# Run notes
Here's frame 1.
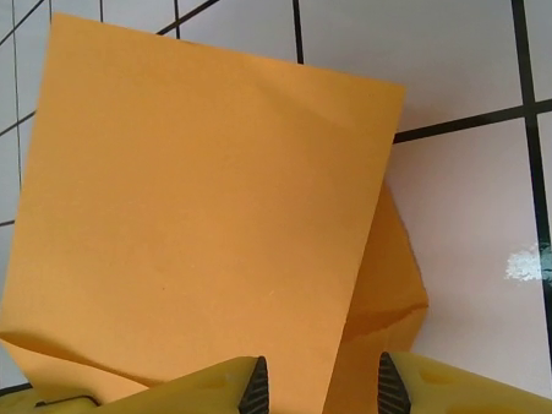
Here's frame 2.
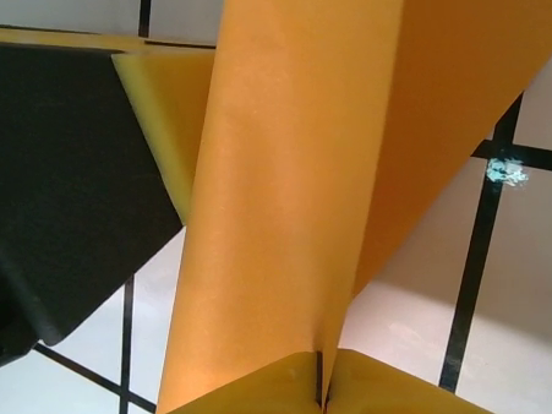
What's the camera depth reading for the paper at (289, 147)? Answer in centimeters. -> 8.3
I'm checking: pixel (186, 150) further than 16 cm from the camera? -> No.
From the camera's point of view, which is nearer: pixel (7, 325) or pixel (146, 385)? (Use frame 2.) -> pixel (7, 325)
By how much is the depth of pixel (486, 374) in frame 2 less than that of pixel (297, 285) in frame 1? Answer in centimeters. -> 2.6
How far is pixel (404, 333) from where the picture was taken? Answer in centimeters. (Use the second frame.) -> 11.2
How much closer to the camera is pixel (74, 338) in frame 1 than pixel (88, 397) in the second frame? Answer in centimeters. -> 2.7
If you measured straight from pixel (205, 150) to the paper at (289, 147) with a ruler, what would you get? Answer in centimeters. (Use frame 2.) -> 1.8
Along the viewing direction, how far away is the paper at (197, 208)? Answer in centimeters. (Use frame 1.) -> 13.9
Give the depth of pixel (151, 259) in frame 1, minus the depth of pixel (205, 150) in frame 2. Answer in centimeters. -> 5.2
